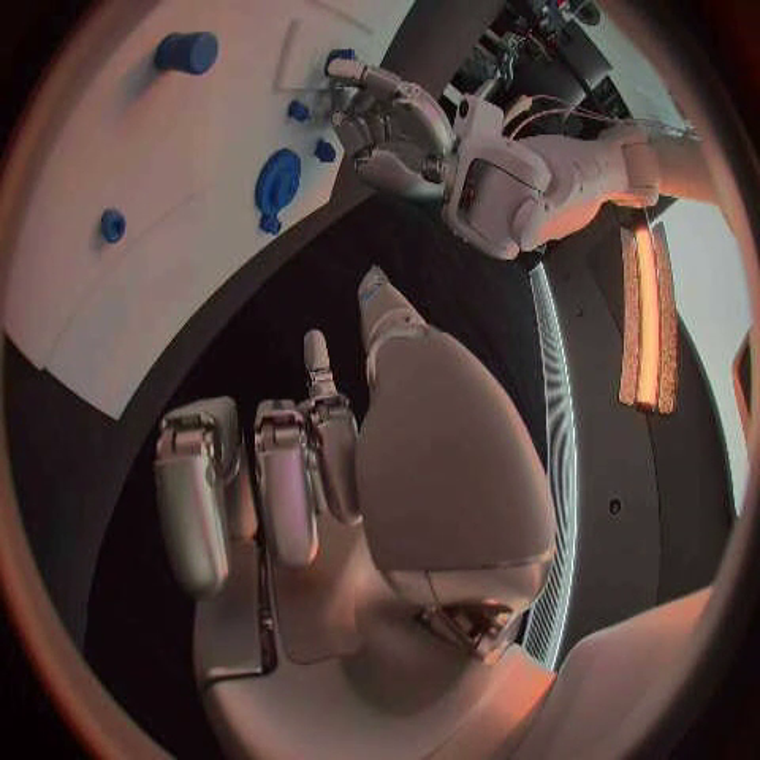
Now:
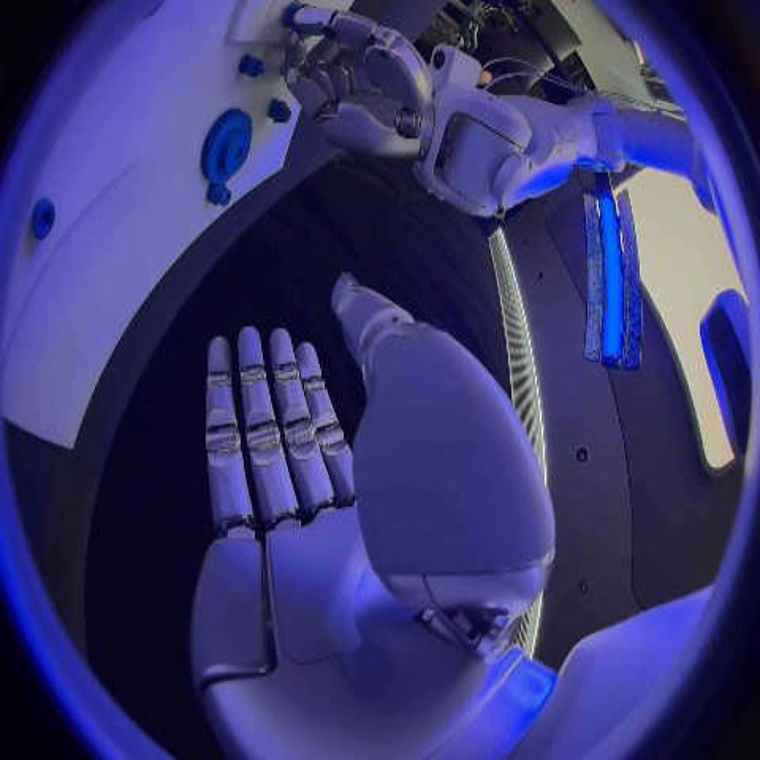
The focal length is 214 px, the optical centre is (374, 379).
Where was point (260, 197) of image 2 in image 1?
[307, 227]
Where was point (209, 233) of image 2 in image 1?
[260, 258]
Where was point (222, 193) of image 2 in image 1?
[273, 223]
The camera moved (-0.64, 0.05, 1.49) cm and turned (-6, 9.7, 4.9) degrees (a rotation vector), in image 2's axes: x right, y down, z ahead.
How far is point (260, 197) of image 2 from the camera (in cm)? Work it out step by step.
In image 1: (307, 227)
Lens distortion: too large to triangulate
Depth by eye ≈ 27.5 cm
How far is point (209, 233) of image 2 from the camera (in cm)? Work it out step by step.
In image 1: (260, 258)
Lens distortion: too large to triangulate
Depth by eye ≈ 20.0 cm
